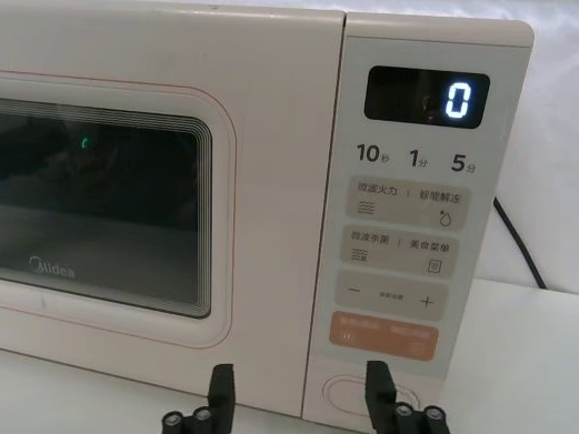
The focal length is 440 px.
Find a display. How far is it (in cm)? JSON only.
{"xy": [402, 94], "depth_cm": 20.0}
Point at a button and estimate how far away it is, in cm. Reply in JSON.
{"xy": [397, 296], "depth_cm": 23.7}
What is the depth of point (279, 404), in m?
0.286
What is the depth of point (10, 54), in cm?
23.5
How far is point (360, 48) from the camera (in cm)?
19.7
